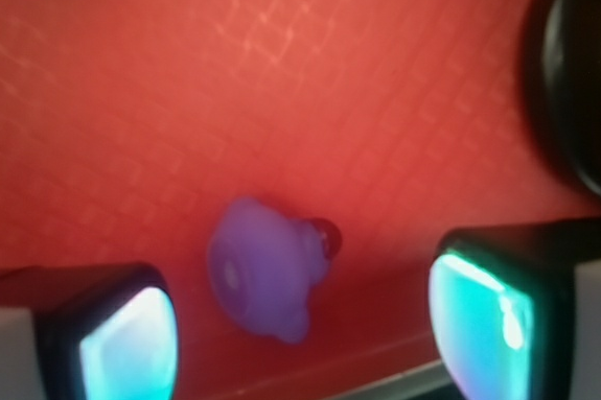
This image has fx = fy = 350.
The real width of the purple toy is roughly 2.7 centimetres.
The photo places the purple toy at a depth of 7.4 centimetres.
